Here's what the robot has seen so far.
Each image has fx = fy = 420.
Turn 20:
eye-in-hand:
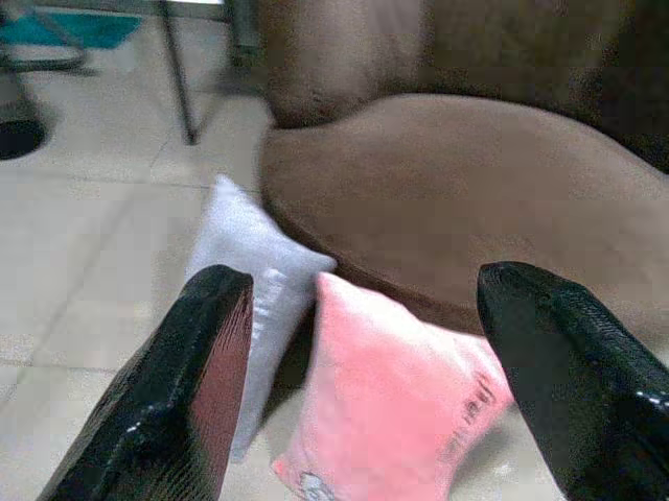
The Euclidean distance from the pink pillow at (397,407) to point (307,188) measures 31.3cm.
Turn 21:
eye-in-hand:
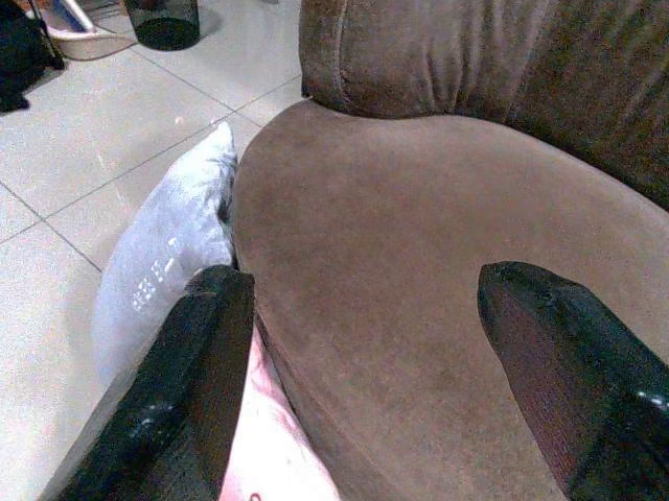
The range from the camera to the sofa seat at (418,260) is 41.2cm.
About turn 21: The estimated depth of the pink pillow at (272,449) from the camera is 35.2cm.
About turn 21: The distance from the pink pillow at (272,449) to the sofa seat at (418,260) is 21.5cm.
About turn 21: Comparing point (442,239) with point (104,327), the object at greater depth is point (104,327).
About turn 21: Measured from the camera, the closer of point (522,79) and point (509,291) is point (509,291).
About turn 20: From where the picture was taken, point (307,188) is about 60.2cm away.
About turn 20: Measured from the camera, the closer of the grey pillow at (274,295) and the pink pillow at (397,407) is the pink pillow.
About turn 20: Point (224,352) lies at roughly 7.4cm from the camera.
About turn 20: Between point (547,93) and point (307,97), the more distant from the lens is point (547,93).
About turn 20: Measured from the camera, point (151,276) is 93.3cm away.
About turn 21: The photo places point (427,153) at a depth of 53.3cm.
